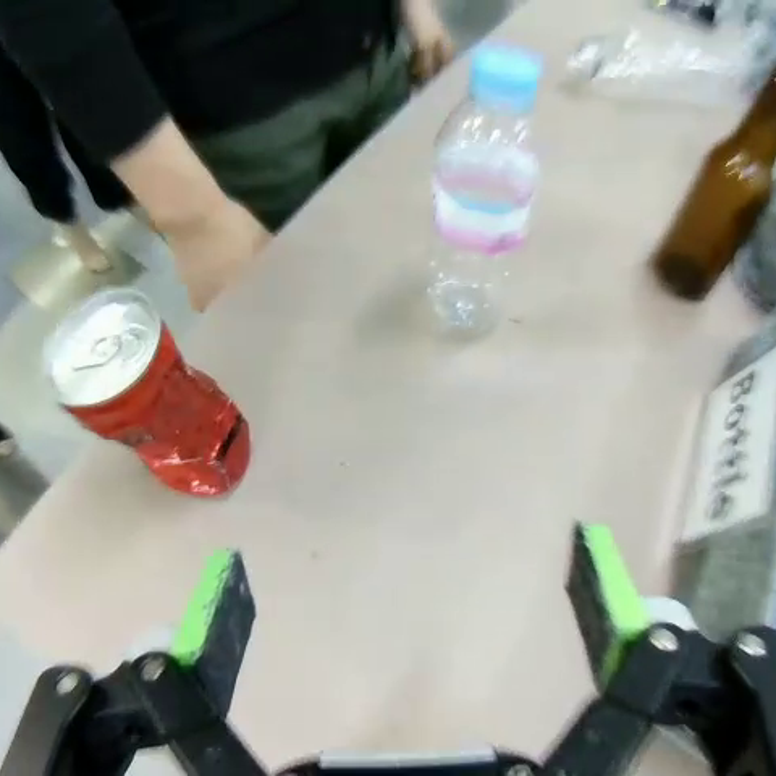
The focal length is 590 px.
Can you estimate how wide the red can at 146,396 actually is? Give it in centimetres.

4.4 centimetres.

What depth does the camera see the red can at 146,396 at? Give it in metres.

0.206 metres.

